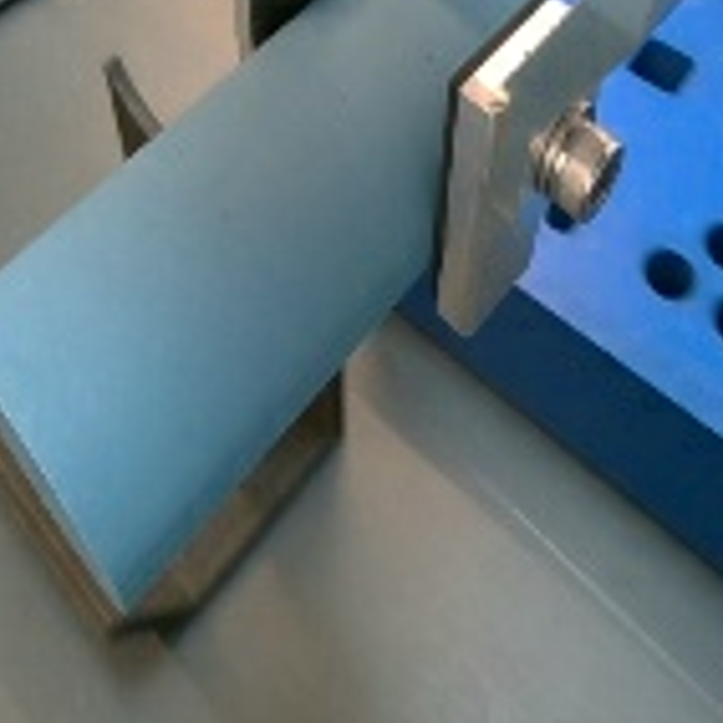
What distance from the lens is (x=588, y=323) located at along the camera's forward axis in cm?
27.2

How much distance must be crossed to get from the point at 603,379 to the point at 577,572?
5.3cm

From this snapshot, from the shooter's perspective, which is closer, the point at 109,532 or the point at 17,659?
the point at 109,532

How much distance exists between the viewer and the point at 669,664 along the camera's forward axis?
0.269 m

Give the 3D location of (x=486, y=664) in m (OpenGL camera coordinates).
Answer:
(0.042, -0.076, -0.269)

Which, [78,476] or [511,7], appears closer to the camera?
[78,476]

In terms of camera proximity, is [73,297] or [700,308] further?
[700,308]

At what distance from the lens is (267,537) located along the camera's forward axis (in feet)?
0.949

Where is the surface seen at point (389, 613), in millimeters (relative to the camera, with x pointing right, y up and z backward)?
(10, -65, -277)

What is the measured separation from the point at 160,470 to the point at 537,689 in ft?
0.621

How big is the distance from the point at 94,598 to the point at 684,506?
7.78 inches

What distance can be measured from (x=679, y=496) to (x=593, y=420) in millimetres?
35

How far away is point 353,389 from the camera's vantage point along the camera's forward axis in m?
0.320

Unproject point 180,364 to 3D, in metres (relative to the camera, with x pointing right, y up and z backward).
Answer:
(-0.025, 0.000, -0.111)

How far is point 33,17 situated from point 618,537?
36.3 centimetres

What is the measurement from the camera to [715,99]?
0.325 meters

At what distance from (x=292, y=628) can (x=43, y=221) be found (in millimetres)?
191

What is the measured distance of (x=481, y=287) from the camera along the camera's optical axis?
135 mm

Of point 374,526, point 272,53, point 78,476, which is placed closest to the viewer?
point 78,476

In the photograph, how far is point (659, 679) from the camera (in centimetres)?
26.7

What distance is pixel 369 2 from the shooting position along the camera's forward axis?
0.136 m

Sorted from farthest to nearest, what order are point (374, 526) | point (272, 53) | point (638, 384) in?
point (374, 526)
point (638, 384)
point (272, 53)

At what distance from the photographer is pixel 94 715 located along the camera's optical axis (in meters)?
0.260
